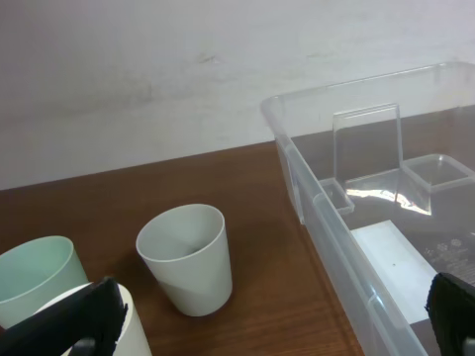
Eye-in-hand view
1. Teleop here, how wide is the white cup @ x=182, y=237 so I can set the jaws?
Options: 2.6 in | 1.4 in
2.6 in
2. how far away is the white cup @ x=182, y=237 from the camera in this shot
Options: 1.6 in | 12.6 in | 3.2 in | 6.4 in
12.6 in
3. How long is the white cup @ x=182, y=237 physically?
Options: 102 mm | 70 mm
102 mm
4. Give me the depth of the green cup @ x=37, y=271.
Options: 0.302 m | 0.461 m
0.302 m
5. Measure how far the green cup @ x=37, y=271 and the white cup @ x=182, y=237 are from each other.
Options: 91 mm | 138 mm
138 mm
